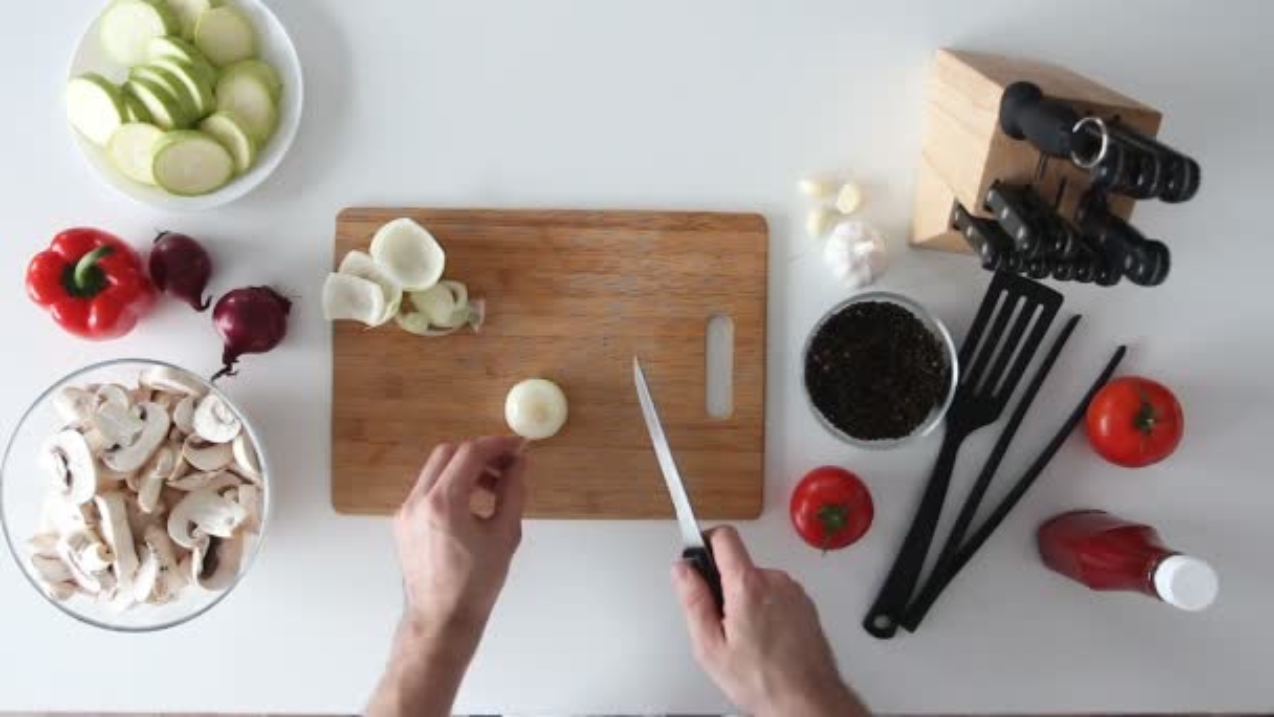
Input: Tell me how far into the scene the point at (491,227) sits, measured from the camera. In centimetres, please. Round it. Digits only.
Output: 116
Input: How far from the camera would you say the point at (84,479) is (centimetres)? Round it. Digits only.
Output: 109
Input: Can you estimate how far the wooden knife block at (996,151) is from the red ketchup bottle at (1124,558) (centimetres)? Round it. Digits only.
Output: 36
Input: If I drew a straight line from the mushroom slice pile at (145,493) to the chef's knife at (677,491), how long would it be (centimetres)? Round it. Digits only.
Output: 44
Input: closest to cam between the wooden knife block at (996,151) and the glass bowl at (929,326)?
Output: wooden knife block
